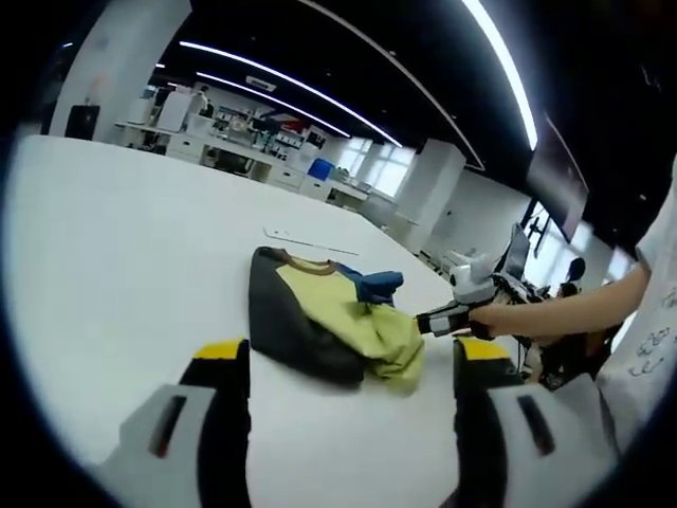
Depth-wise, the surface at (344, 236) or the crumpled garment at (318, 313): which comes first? the crumpled garment at (318, 313)
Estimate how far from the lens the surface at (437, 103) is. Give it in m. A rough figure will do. 2.83 m
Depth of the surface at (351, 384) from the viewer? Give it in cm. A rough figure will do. 23 cm
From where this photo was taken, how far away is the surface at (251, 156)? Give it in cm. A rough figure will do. 217 cm
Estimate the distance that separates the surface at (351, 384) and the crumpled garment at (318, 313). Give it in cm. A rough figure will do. 10 cm
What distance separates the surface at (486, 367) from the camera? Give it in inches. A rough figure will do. 3 in
